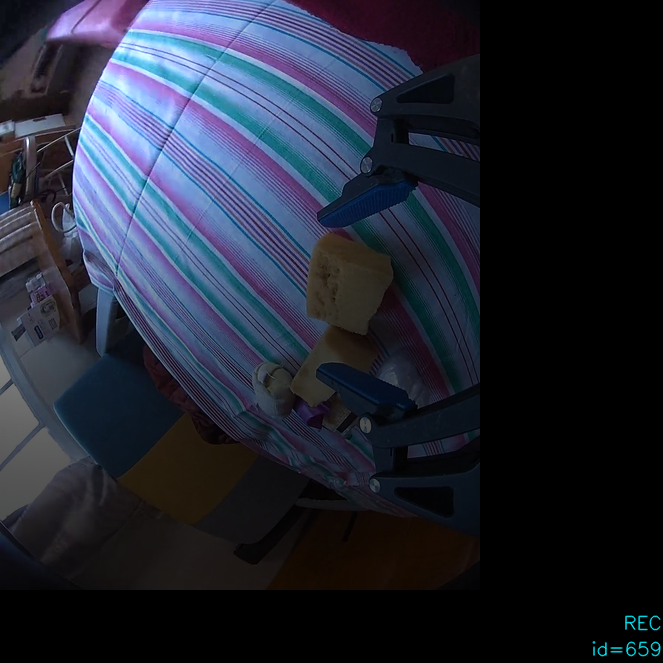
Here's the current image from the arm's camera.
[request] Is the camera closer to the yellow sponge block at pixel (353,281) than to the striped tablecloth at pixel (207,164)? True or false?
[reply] true
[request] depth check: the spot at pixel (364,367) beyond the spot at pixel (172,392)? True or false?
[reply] false
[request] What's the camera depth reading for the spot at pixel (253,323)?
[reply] Maybe 26.1 centimetres.
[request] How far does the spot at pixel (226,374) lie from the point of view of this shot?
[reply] Roughly 33.7 centimetres from the viewpoint.
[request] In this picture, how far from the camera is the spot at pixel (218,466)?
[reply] Maybe 72.9 centimetres.
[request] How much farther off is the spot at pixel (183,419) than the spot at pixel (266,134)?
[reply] The spot at pixel (183,419) is farther by 61.5 centimetres.
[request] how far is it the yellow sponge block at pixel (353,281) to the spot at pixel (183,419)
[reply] About 85.1 centimetres, straight-line.
